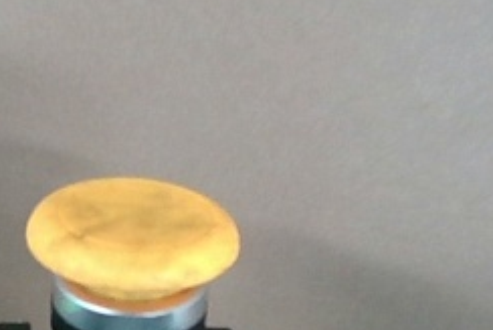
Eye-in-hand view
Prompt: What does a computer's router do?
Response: directs data between networks

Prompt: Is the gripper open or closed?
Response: The photo doesn't show enough of a gripper to tell.

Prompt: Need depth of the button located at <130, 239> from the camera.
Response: Estimated at 140 millimetres.

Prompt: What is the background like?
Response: a plain grey surface

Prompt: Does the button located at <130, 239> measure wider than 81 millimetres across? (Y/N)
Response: N

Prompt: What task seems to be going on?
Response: It isn't clear, but it may involve the rounded object at the lower left.

